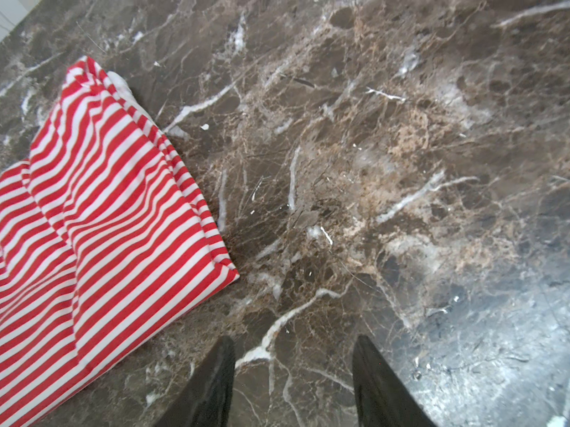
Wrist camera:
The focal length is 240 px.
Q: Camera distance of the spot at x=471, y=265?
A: The depth is 13.2 cm.
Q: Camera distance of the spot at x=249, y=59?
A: The depth is 18.1 cm.
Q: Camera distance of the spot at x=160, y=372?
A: The depth is 17.3 cm.
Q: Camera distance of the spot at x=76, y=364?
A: The depth is 15.4 cm.
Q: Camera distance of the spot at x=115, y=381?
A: The depth is 18.1 cm.
